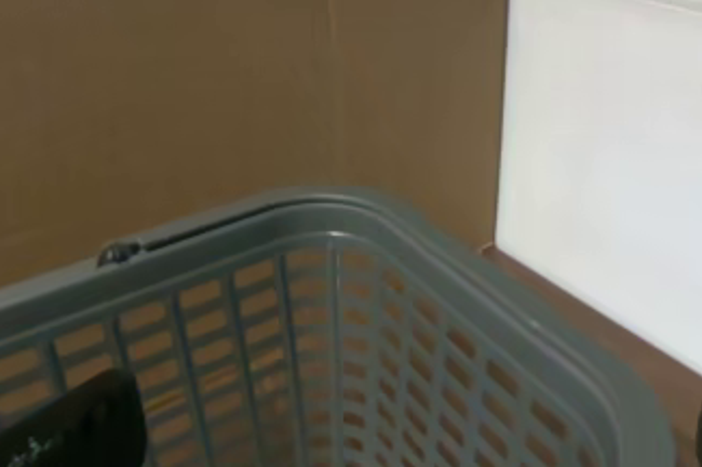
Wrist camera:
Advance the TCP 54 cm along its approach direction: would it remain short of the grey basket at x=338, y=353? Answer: no
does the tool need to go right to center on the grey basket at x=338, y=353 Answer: no
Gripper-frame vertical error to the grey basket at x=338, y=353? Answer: down by 26.8 cm
